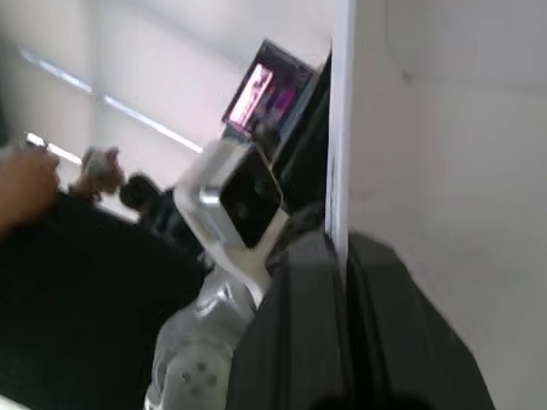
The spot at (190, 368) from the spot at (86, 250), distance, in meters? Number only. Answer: 0.688
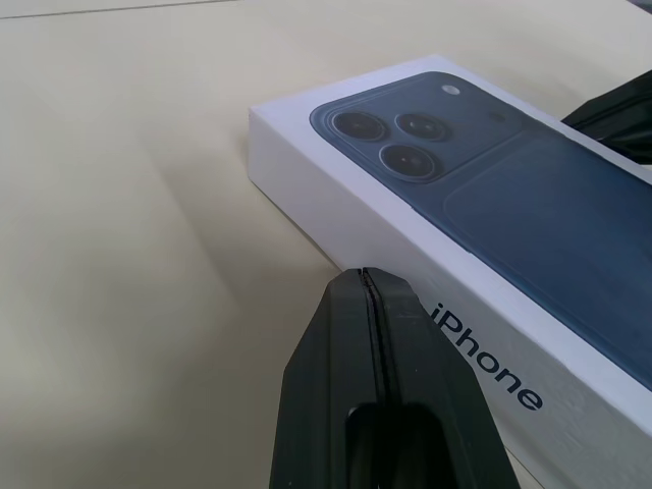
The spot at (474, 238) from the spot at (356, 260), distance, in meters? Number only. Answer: 0.030
